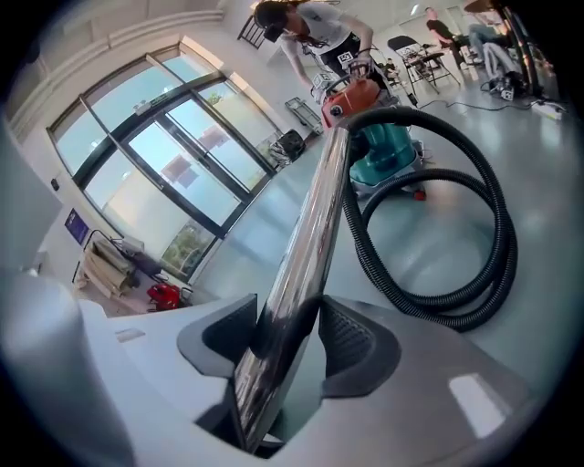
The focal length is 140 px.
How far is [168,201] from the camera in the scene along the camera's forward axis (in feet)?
5.61

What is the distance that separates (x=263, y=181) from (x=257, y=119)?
4.788 ft

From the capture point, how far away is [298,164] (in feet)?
6.60

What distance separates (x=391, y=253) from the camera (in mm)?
350

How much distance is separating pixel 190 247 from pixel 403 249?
98.25 inches

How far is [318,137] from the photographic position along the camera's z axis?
267.2cm

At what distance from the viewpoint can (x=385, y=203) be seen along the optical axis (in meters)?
0.47

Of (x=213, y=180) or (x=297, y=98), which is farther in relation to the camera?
(x=297, y=98)

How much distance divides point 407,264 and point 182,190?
2.59 meters

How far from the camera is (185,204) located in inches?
73.11

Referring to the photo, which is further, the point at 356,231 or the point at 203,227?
the point at 203,227

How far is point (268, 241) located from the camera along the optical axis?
0.98 metres

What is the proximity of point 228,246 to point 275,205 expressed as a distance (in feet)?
2.67

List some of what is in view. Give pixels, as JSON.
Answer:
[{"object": "hose", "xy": [474, 273]}, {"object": "tube", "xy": [306, 255]}, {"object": "vacuum", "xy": [370, 113]}]

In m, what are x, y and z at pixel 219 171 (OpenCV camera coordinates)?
(-1.173, -0.941, 2.145)

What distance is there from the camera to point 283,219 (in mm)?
1049

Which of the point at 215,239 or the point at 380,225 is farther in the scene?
the point at 215,239

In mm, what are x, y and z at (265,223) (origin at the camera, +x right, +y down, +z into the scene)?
(-202, -28, 1250)
